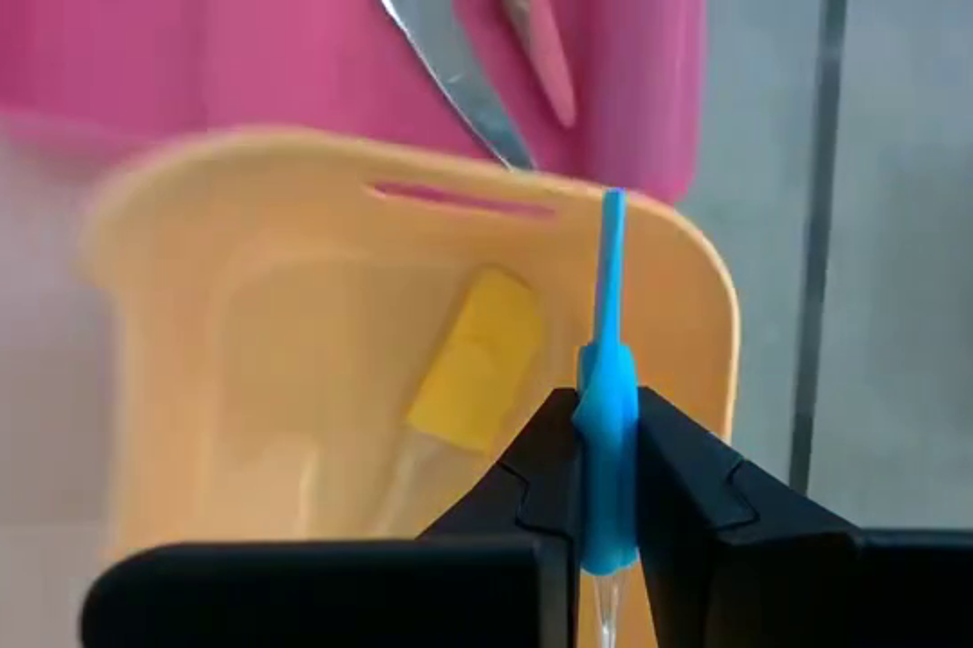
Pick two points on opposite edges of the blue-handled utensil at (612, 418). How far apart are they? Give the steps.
True size ≈ 1.0 cm
Edges: (573, 418), (638, 418)
Apparent size = 638 − 573 = 65 px
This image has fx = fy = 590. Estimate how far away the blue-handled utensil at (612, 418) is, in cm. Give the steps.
Distance = focal length × true size ÷ apparent size = 590 × 1.0 ÷ 65 = 9.1 cm
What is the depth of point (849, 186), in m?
1.582
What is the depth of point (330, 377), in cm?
18.6
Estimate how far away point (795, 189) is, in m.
1.497
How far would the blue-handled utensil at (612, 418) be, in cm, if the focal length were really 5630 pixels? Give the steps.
Distance = focal length × true size ÷ apparent size = 5630 × 1.0 ÷ 65 = 86.6 cm
